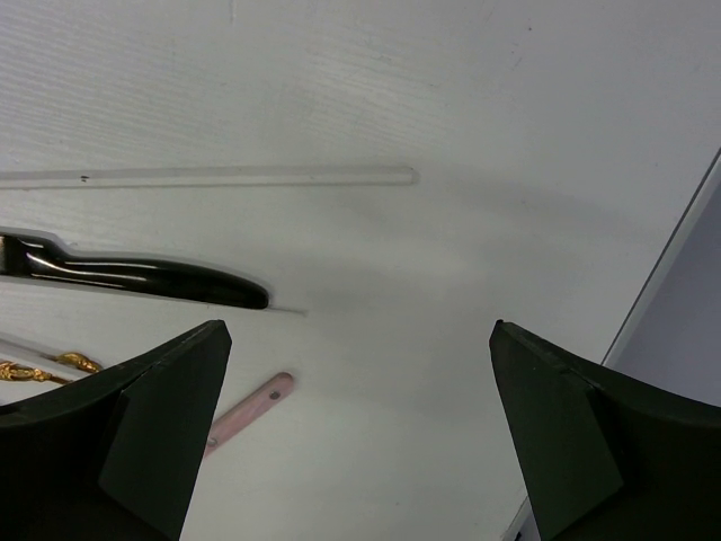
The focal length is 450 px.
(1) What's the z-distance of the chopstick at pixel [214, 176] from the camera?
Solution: Approximately 198 millimetres.
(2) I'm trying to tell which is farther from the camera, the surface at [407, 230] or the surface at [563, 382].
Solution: the surface at [407, 230]
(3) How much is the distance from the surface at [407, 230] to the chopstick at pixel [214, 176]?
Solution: Close to 96 millimetres.
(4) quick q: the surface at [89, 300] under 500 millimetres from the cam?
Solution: yes
